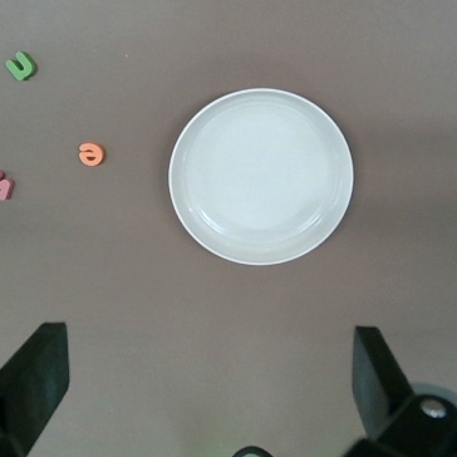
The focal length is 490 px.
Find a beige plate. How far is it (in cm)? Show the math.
Location: (261, 176)
Endpoints: (168, 177), (353, 177)
Apparent size = 353 - 168 = 185 px
Real size ≈ 19.9 cm
Depth = focal length × real size / apparent size = 490 × 19.9 / 185 = 52.7 cm
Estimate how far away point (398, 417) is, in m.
0.10
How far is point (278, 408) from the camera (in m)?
0.63
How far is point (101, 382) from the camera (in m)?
0.62
